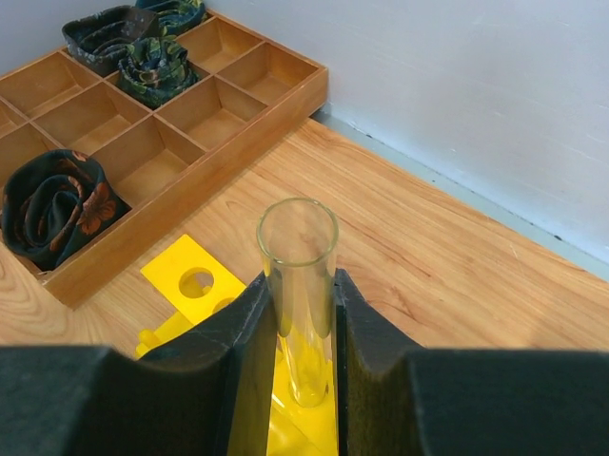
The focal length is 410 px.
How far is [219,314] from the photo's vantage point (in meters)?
0.099

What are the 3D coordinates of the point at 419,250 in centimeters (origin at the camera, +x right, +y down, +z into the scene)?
(10.7, 2.1, 37.6)

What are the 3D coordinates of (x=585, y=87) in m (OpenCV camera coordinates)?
(0.213, -0.106, 0.297)

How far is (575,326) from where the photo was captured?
1.089 feet

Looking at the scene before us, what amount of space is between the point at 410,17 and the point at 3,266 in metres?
0.423

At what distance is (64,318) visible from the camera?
13.54 inches

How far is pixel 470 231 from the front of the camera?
387 millimetres

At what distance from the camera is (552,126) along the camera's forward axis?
0.334 m

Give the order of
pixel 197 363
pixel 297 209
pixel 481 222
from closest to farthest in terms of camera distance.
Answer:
pixel 197 363
pixel 297 209
pixel 481 222

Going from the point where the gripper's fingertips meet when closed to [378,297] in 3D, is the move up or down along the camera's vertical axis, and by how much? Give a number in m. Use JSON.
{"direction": "down", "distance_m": 0.041}

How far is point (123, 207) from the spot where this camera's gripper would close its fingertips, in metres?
0.254

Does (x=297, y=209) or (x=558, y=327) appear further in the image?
(x=558, y=327)

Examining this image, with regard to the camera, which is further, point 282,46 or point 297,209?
point 282,46

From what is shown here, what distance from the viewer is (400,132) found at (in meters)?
0.455

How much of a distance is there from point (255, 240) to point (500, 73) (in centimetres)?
25.8

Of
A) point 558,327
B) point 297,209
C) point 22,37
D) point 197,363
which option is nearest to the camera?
point 197,363

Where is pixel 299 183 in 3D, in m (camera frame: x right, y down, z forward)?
(-0.005, -0.046, 0.423)

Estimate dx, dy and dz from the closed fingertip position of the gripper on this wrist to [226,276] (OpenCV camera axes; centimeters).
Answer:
(-4.9, 1.2, 11.1)

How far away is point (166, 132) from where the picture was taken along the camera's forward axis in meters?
0.415

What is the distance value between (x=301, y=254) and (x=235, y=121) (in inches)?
14.64

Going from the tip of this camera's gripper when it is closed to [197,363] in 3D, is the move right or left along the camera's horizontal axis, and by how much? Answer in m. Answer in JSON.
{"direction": "left", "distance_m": 0.018}

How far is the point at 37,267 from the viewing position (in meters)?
0.317

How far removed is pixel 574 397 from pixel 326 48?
0.462 m

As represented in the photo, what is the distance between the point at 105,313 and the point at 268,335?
278 millimetres

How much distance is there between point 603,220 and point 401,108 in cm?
22.0

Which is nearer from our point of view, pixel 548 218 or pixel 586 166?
pixel 586 166

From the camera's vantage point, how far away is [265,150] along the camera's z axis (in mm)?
442
